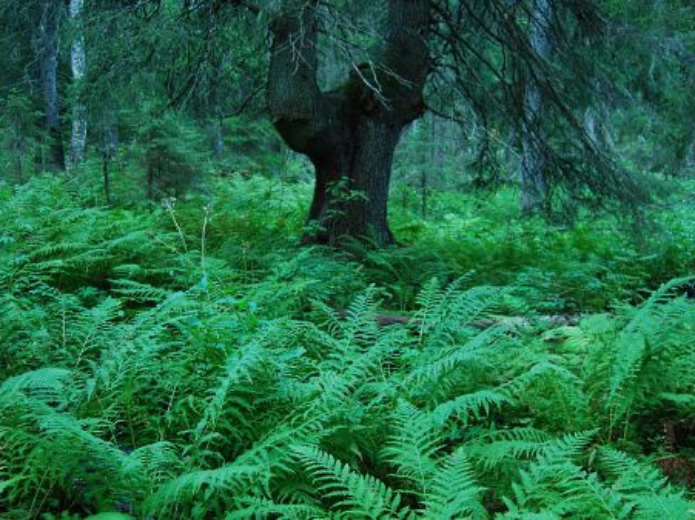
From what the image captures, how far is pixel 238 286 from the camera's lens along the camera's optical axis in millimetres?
4354

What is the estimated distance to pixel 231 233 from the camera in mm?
7375

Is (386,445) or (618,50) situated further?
(618,50)

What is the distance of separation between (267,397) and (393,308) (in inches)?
131

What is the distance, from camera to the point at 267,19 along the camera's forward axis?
5.23 metres

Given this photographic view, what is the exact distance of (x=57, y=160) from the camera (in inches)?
745

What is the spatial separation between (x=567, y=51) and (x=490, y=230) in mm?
3984

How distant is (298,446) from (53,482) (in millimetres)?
959

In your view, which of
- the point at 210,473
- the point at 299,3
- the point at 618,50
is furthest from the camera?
the point at 618,50

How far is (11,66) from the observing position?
1970 centimetres

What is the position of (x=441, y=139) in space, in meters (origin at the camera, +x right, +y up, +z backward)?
(2.44, 3.13, -16.76)

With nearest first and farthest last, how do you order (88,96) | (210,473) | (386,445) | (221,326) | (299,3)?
(210,473) < (386,445) < (221,326) < (299,3) < (88,96)

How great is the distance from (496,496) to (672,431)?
124 centimetres

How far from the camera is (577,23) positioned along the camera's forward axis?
789 cm

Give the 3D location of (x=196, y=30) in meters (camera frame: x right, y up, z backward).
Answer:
(-1.43, 2.18, -6.16)

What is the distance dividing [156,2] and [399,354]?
4.44 metres

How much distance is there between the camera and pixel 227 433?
288 cm

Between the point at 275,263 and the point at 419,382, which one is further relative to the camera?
the point at 275,263

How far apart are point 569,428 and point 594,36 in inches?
238

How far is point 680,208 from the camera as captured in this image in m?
11.1

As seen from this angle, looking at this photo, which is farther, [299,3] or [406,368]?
[299,3]

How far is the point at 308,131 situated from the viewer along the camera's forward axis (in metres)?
6.62

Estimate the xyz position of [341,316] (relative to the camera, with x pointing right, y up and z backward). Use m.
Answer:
(-0.05, -0.43, -4.93)
